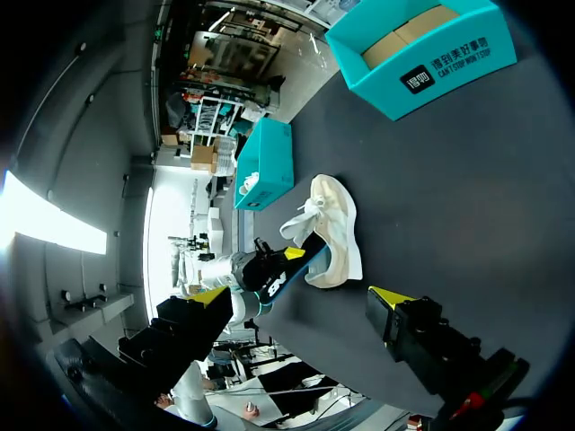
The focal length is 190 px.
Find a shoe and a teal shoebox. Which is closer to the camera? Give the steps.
Shoe: at (330, 213), depth ≈ 41.1 cm
Teal shoebox: at (266, 156), depth ≈ 64.4 cm
Compare the depths: 41.1 < 64.4
Closer: shoe
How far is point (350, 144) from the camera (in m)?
0.450
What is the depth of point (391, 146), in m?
0.346
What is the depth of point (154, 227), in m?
3.756
